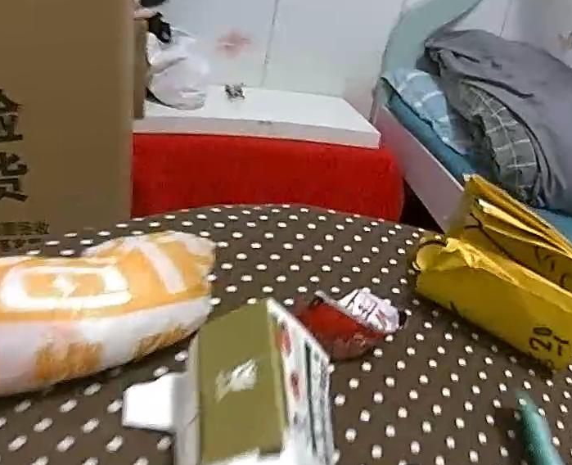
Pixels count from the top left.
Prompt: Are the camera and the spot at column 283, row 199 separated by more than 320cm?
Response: No

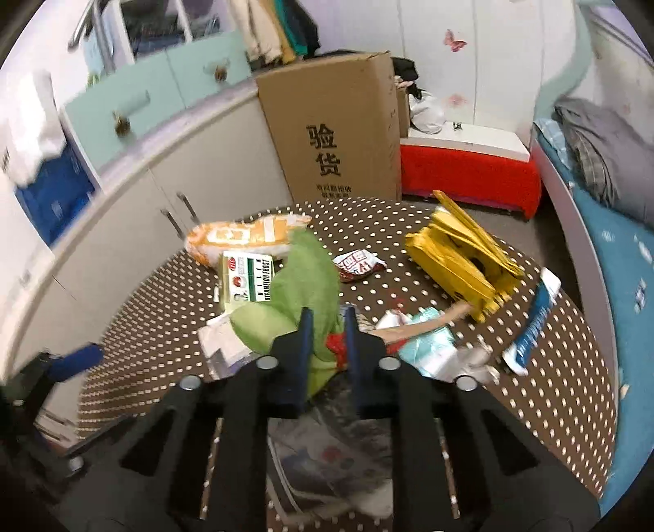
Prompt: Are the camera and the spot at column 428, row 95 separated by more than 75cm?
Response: Yes

